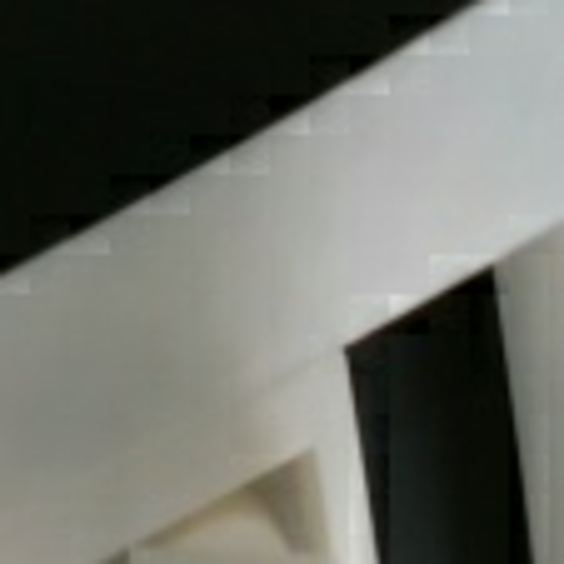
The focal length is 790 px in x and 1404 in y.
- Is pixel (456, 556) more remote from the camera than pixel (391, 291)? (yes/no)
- yes
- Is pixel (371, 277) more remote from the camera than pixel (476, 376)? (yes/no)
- no
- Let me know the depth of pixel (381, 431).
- approx. 0.143 m
